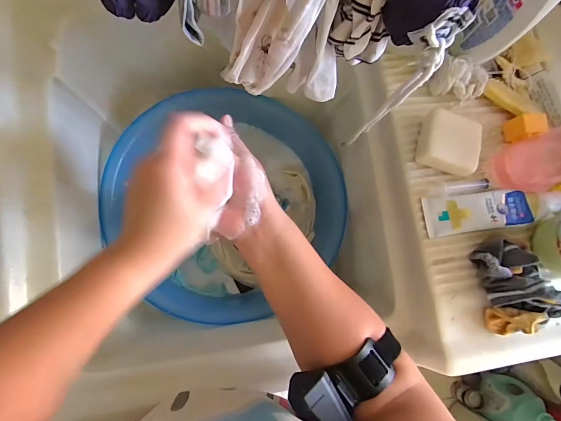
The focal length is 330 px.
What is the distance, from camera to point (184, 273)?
54.8 cm

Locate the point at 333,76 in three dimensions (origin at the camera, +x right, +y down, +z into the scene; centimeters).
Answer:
(4.8, -12.2, 30.6)

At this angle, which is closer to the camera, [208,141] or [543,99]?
[208,141]

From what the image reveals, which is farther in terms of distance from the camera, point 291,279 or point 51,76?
point 51,76

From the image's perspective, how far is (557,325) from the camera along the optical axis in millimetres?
404

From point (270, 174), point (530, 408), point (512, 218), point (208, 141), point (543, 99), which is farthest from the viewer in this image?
point (530, 408)

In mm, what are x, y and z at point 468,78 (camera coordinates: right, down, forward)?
(226, -160, 410)

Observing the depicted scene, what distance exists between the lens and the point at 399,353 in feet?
0.984

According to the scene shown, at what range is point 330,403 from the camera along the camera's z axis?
0.858 feet

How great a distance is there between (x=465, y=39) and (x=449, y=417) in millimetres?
419

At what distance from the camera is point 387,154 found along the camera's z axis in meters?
0.434

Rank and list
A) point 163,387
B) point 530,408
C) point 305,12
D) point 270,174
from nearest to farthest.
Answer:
point 305,12, point 163,387, point 270,174, point 530,408

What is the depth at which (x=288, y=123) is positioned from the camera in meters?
0.579

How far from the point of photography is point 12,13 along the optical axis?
0.405 metres

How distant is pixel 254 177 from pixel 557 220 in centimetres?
35.0

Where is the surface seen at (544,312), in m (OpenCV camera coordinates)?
(0.280, 0.108, 0.363)

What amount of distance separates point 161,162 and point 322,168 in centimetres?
36.2

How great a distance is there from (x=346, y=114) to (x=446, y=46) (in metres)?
0.281

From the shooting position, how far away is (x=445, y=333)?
0.379m

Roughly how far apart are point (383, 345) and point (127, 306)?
0.216 meters

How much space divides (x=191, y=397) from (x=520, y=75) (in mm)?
563

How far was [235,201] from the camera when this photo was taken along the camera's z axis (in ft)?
1.019

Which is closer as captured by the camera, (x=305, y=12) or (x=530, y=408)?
(x=305, y=12)
